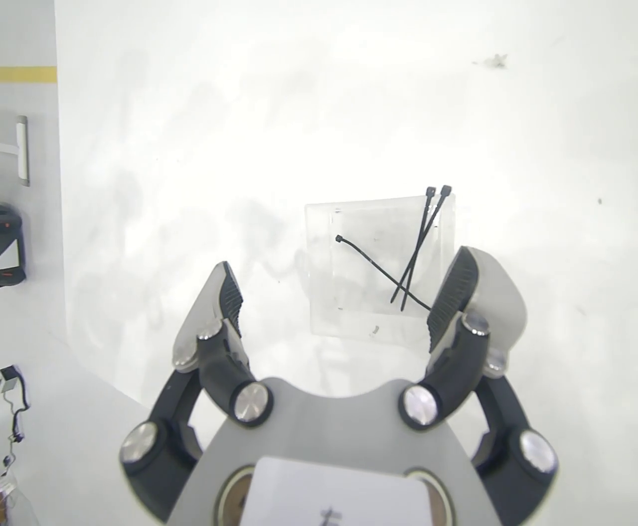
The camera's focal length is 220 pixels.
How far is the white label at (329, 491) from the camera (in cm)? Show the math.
True size: about 3.4 cm
Edges: (248, 491), (427, 491)
Apparent size = 427 - 248 = 179 px
Depth = focal length * true size / apparent size = 220 * 3.4 / 179 = 4.2 cm
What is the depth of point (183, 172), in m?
0.238
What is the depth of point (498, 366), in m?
0.073
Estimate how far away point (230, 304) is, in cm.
10.0
